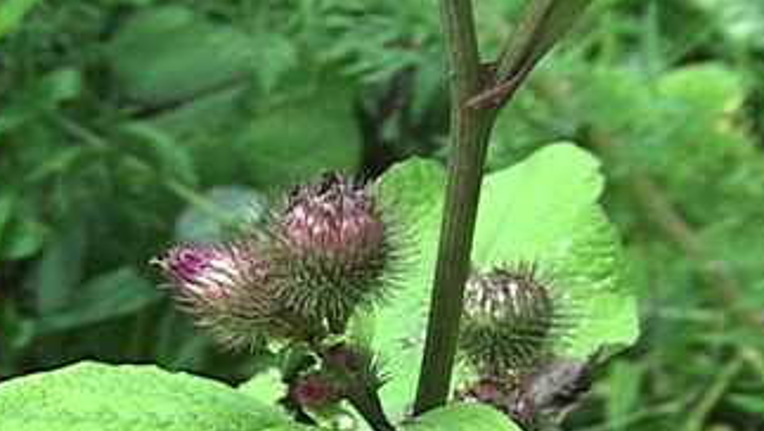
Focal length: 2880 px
Find the depth of the spot at pixel (249, 278). Measure in centimeters. Tell me briefly.
Answer:
About 41.4 cm from the camera.
Find the depth of the small wildflower at (221, 292). Measure in centimeters. Tell me briefly.
Answer:
About 41.4 cm from the camera.
Find the depth of the spiny bur at (329, 249). Measure in centimeters. Tell me briefly.
Answer:
About 41.0 cm from the camera.
